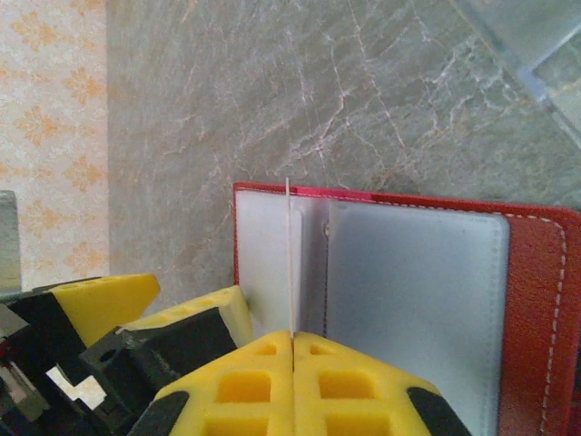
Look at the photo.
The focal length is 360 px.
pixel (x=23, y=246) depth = 54 centimetres
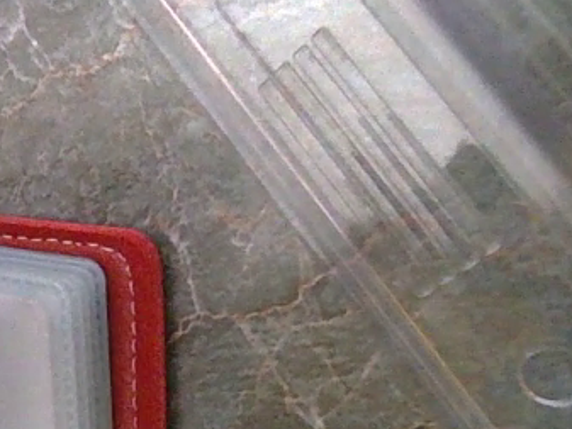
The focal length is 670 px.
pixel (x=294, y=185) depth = 8 centimetres
